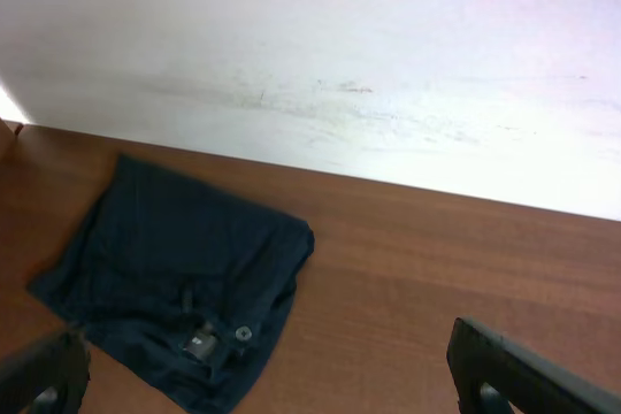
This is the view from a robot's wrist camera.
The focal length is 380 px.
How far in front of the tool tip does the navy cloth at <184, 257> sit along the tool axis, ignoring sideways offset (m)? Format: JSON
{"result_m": 0.326}
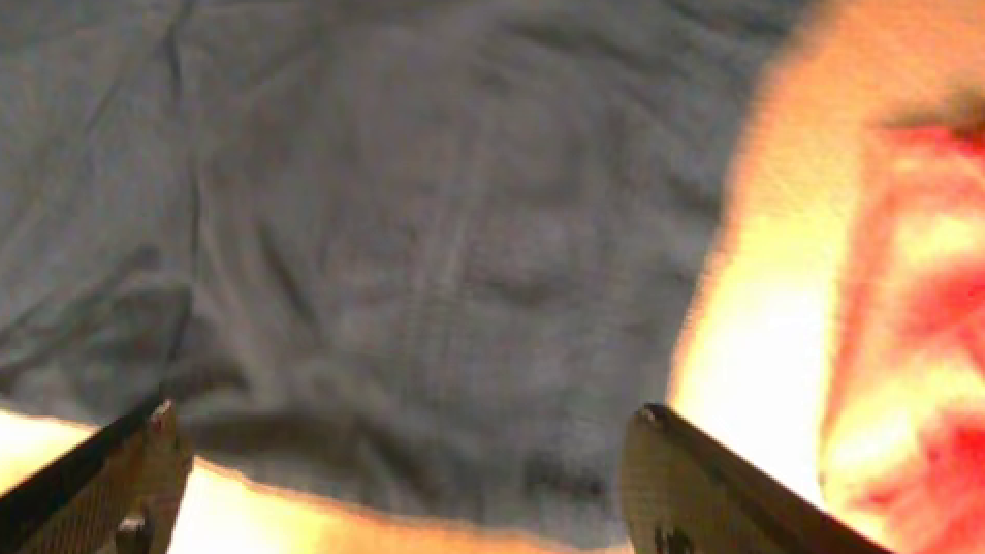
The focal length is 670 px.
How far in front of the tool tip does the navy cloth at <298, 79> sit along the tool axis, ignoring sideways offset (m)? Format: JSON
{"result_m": 0.228}
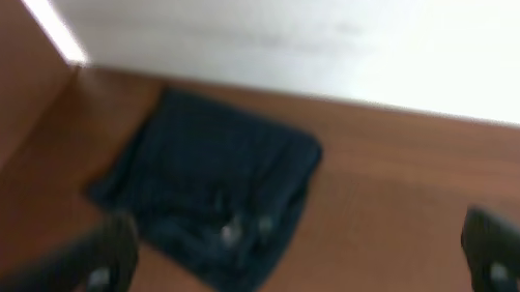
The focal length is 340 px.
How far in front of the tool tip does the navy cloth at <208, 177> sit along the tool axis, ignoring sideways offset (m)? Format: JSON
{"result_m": 0.333}
